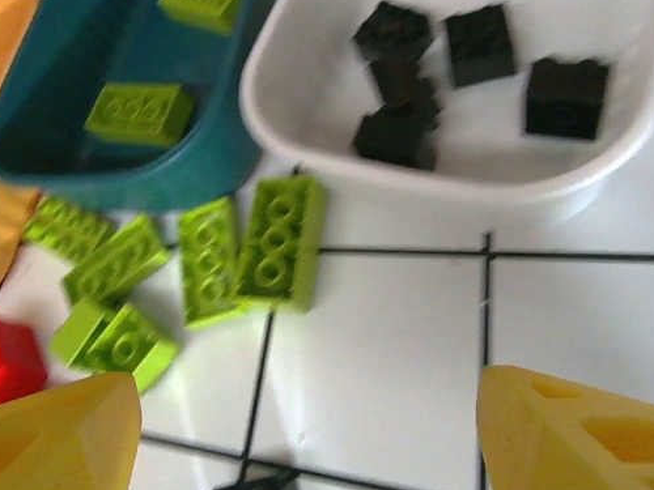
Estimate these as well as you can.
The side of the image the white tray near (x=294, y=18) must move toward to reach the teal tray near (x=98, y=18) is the left.
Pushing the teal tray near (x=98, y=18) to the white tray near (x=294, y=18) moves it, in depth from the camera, closer
